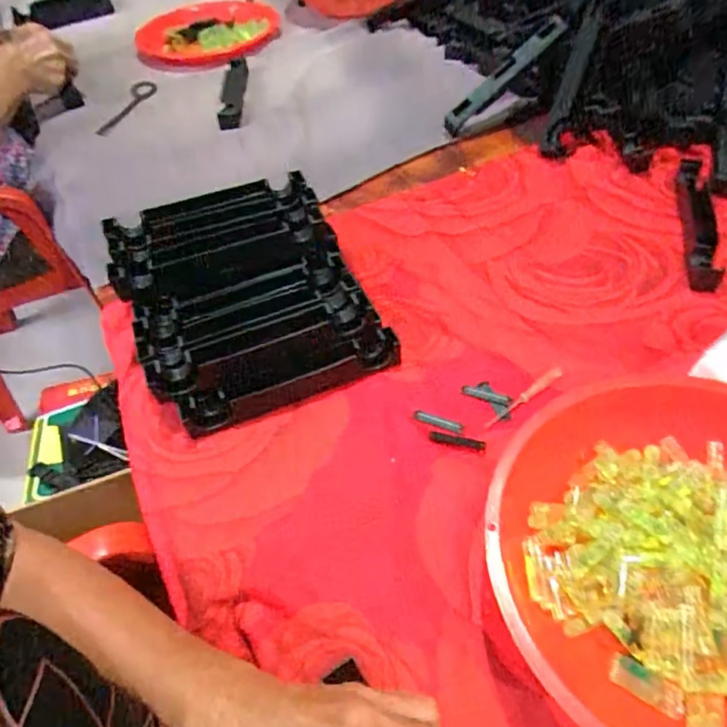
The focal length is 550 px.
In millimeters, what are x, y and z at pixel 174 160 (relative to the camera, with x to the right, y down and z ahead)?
(-326, -349, 981)

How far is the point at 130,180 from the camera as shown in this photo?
1.02m

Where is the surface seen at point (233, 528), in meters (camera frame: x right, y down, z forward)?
(-0.097, 0.124, 0.414)

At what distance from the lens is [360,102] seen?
101.5cm

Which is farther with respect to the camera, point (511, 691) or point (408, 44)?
point (408, 44)

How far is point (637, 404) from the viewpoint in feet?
1.29

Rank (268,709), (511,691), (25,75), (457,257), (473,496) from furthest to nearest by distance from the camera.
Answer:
(25,75), (457,257), (473,496), (511,691), (268,709)

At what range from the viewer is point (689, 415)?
38.6cm

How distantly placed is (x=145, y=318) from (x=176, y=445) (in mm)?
114

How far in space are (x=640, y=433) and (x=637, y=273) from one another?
0.22 meters

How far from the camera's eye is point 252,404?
47.2 cm

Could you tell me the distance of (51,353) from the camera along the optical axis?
153.0 cm

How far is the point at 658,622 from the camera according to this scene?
33.6cm

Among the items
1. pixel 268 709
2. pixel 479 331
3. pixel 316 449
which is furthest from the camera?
pixel 479 331

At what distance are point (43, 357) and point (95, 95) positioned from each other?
797 mm

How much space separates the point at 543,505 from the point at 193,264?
361 mm

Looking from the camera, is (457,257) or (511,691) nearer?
(511,691)

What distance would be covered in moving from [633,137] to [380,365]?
1.528 feet

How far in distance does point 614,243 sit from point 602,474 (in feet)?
1.01

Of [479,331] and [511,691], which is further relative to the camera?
[479,331]

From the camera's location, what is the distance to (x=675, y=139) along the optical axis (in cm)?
67.9

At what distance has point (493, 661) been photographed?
13.53 inches

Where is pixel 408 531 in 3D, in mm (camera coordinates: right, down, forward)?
(34, 124, 404)
